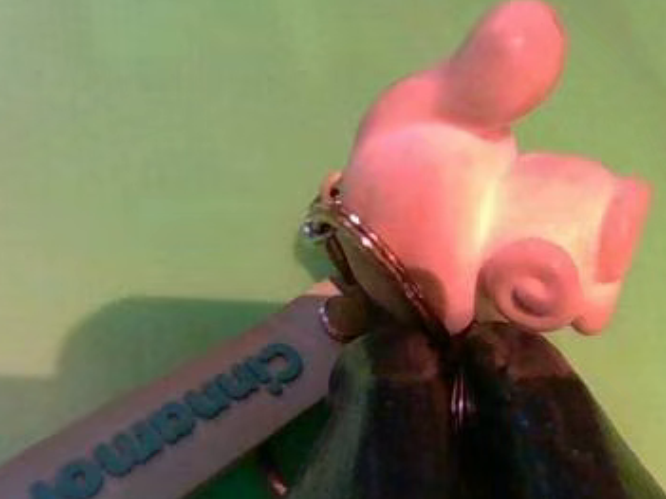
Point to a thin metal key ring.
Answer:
(359, 255)

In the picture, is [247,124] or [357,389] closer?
[357,389]

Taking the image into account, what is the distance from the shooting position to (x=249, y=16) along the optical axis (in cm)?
15.3

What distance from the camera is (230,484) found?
103mm

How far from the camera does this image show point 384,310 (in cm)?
10.3

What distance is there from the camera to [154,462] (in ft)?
0.298

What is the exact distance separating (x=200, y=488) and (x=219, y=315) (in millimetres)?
27

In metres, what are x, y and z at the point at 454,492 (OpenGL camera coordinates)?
(0.010, -0.021, -0.064)

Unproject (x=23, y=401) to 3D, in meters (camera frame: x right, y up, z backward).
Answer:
(-0.041, -0.020, -0.104)

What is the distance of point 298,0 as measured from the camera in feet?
0.519

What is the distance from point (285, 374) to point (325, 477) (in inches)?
1.18

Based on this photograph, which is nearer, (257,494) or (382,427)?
(382,427)

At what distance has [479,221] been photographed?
9.4 centimetres

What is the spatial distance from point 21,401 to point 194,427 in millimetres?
26

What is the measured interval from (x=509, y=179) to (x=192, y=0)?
0.284ft

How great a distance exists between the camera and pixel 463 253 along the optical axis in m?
0.094

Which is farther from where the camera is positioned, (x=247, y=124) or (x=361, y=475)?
(x=247, y=124)

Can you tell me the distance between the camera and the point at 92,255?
0.118m
